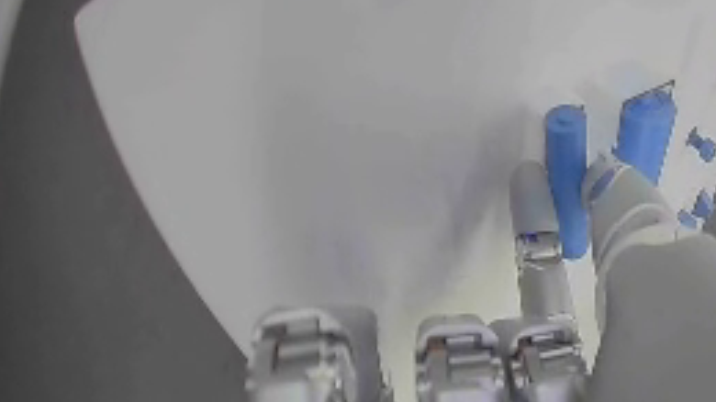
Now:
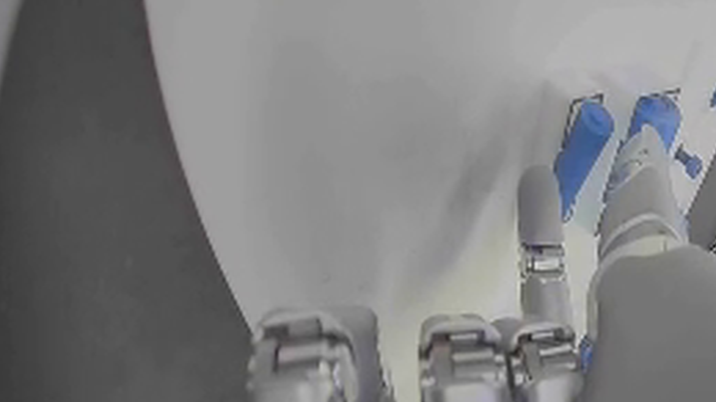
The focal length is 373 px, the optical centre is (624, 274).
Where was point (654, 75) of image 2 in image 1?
[644, 71]
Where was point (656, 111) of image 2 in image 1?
[647, 110]
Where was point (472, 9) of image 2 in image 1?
[431, 52]
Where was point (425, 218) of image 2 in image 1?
[421, 253]
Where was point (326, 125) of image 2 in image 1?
[308, 193]
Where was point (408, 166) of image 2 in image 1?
[395, 210]
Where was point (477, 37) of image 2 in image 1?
[442, 76]
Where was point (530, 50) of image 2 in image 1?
[502, 74]
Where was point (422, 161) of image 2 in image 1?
[408, 202]
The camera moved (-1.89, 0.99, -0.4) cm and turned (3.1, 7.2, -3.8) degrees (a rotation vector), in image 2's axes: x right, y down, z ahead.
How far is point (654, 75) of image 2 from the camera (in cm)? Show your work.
Match in image 1: (644, 71)
Lens distortion: too large to triangulate
Depth ≈ 18.4 cm
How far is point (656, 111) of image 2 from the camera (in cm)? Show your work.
Match in image 1: (647, 110)
Lens distortion: too large to triangulate
Depth ≈ 15.7 cm
